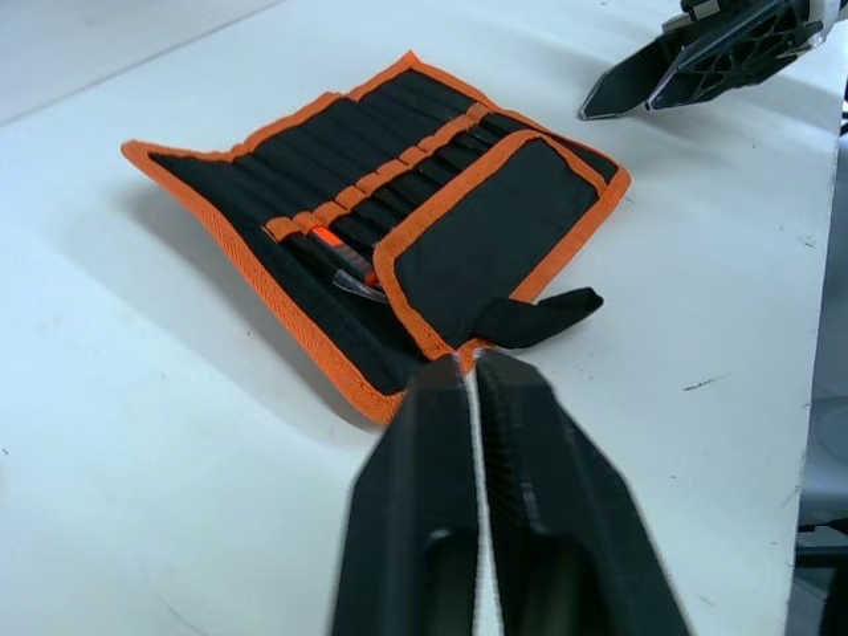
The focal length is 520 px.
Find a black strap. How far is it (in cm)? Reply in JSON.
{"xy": [510, 323], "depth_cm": 21.2}
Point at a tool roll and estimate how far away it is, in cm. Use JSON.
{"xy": [399, 217], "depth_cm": 24.9}
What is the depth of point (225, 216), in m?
0.214
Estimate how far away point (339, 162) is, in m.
0.267
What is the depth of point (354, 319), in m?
0.201
